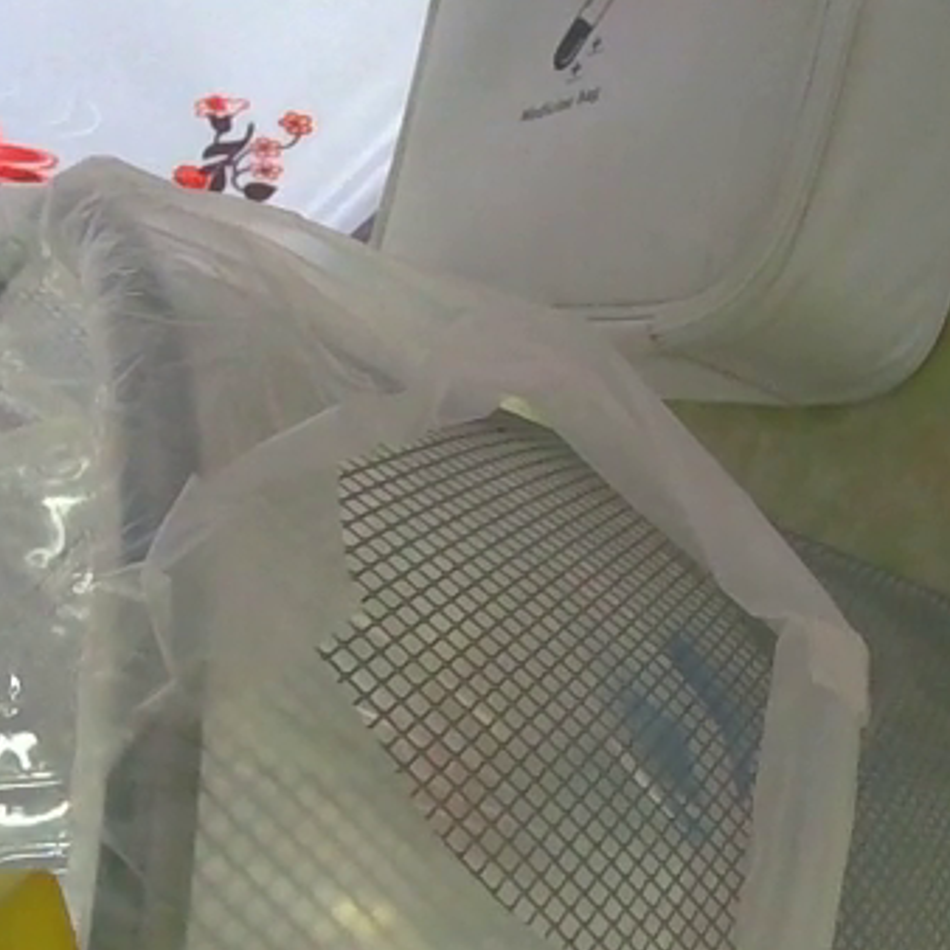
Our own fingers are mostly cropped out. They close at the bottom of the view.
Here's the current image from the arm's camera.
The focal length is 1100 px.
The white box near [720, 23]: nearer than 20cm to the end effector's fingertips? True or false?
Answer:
False
